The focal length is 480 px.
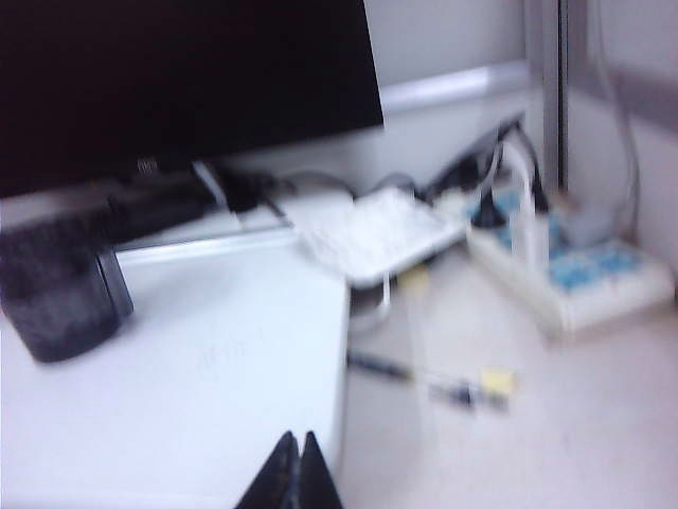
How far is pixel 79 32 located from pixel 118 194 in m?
0.24

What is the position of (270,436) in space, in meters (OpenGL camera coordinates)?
(-0.042, -0.103, -0.271)

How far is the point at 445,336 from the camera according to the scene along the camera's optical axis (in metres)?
0.41

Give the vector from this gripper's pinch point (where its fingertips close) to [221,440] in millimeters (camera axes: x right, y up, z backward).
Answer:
(-61, -69, -178)

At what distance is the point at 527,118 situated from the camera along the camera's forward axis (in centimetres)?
60.1

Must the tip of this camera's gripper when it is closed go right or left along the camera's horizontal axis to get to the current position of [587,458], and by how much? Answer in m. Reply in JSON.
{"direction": "right", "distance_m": 0.154}

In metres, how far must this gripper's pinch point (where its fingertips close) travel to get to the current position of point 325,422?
0.19

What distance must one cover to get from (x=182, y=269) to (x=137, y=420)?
0.709 feet

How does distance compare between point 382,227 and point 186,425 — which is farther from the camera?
point 382,227

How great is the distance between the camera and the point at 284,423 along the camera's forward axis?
0.28 meters

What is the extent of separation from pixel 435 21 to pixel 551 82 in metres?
0.16

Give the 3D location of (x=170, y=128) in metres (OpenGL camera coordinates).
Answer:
(-0.190, 0.135, -0.526)

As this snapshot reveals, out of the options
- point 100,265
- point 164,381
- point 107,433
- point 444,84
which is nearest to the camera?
point 107,433

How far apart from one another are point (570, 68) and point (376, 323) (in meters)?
0.37

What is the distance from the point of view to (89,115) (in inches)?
20.73

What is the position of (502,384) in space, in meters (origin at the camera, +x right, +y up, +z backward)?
(0.116, -0.097, -0.356)

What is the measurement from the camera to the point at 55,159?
0.56 meters

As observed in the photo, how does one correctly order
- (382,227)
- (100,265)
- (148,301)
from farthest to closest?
1. (382,227)
2. (148,301)
3. (100,265)

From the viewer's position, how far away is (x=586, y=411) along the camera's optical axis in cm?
32.1

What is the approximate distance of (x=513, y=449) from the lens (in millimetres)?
305

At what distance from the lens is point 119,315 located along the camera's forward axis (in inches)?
15.34

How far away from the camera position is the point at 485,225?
19.43 inches

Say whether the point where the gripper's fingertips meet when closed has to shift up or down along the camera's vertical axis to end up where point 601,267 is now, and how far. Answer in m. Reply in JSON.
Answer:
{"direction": "up", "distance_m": 0.025}

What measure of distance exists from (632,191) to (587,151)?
10.9 centimetres

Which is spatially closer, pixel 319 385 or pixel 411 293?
pixel 319 385

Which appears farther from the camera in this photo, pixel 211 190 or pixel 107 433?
pixel 211 190

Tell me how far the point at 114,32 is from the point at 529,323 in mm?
483
